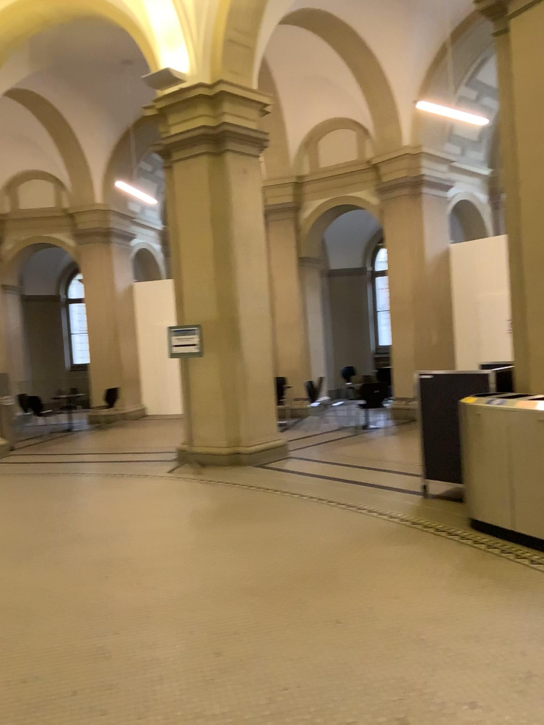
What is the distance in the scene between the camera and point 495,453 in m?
4.26

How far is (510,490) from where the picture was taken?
4.24m

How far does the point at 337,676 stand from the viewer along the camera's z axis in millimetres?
2748

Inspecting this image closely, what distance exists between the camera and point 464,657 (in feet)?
9.32

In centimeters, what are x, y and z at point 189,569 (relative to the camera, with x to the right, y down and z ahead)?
(-57, 143, 414)

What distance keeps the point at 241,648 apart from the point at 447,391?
106 inches

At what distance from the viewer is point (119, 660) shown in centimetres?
302

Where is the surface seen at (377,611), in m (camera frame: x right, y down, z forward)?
(0.57, 1.39, 3.34)

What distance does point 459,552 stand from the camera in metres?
4.14

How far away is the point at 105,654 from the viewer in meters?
3.09

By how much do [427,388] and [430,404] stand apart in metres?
0.15

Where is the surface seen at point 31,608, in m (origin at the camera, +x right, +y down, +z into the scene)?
(-1.48, 1.52, 3.69)

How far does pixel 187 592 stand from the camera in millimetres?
3770

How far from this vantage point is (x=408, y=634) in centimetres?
308
